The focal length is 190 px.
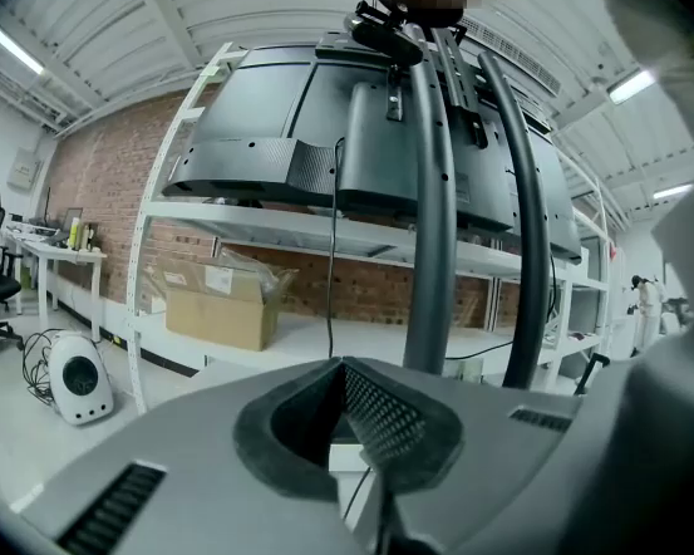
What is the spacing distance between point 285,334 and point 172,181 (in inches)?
24.19

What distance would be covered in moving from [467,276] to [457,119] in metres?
1.231

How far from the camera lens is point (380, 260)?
3.850 feet

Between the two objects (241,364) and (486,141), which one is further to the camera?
(241,364)

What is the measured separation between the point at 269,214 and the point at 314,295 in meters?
0.742

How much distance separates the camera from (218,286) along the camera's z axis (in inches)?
17.88

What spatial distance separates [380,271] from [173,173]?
114.3 centimetres

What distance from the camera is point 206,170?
0.263m

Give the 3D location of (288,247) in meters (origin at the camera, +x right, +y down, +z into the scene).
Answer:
(-0.355, -0.176, 1.097)

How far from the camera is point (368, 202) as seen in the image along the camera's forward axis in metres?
0.307

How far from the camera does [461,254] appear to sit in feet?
1.879

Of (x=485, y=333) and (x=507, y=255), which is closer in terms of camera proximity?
(x=507, y=255)

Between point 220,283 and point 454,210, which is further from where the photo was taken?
point 220,283

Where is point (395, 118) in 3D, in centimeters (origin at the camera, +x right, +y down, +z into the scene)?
(9.7, -30.2, 28.8)

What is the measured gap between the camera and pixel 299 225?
1.705 ft

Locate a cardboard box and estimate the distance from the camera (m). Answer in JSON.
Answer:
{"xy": [218, 307], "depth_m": 0.479}

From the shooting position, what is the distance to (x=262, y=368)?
1.650 ft

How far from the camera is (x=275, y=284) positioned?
20.71 inches
